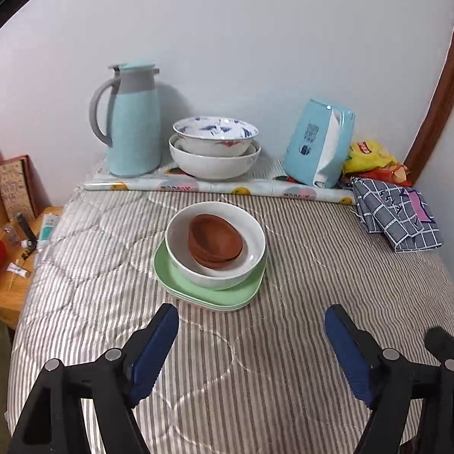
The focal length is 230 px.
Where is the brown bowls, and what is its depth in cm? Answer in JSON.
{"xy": [216, 244], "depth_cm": 29.6}
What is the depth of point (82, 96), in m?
0.378
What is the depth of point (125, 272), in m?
0.301
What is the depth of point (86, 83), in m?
0.358
